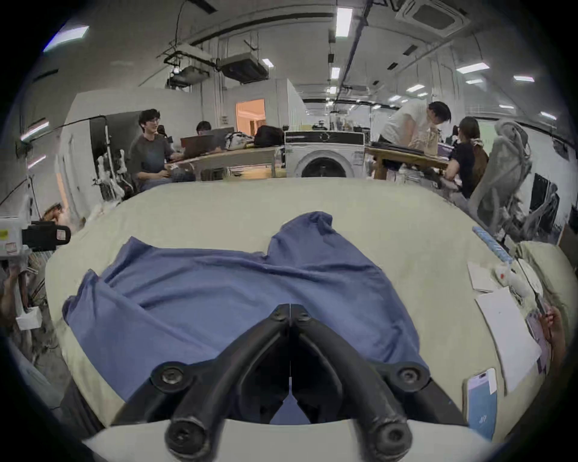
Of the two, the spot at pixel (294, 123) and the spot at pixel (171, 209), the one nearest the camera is the spot at pixel (171, 209).
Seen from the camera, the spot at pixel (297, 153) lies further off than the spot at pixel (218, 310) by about 0.982 metres.
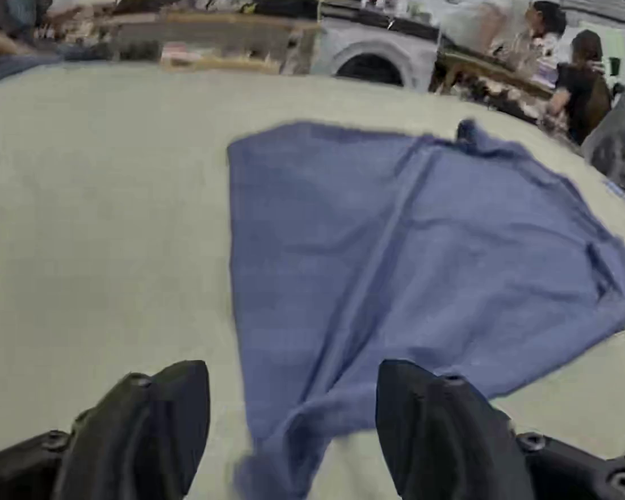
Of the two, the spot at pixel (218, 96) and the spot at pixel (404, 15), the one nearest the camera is the spot at pixel (218, 96).
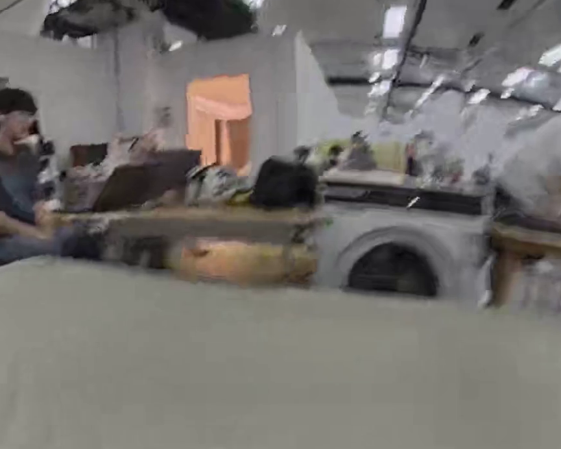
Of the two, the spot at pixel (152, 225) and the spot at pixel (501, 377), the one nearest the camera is the spot at pixel (501, 377).
